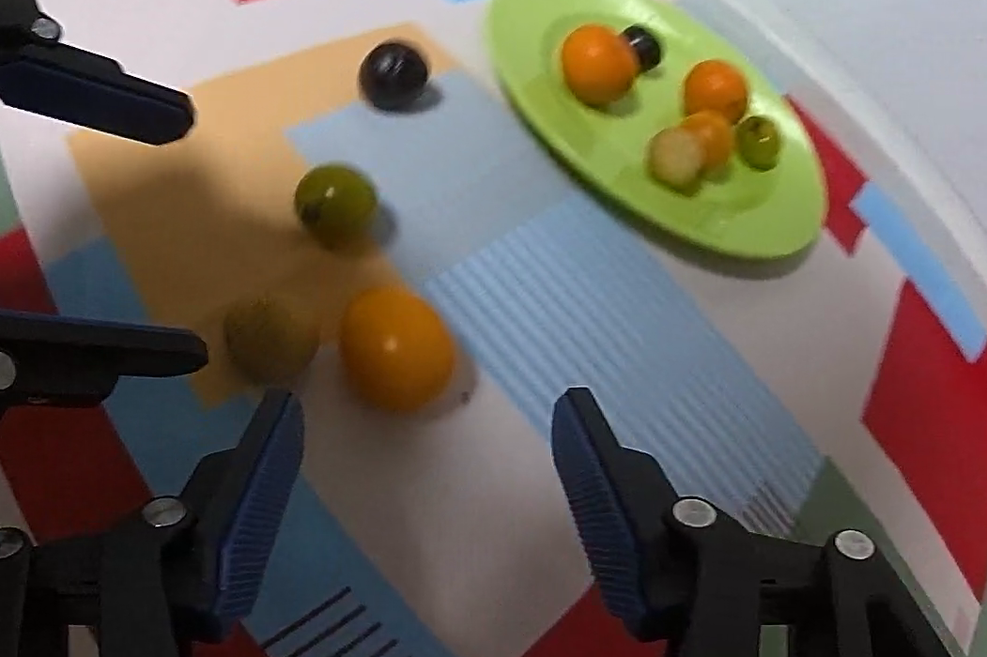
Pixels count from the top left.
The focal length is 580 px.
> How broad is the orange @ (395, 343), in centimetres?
~3.1 centimetres.
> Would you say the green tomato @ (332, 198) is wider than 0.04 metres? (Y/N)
N.
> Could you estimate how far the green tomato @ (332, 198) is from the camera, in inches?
~7.1 inches.
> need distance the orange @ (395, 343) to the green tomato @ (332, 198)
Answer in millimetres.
~54 millimetres.
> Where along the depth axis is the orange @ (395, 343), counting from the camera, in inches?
~6.0 inches.
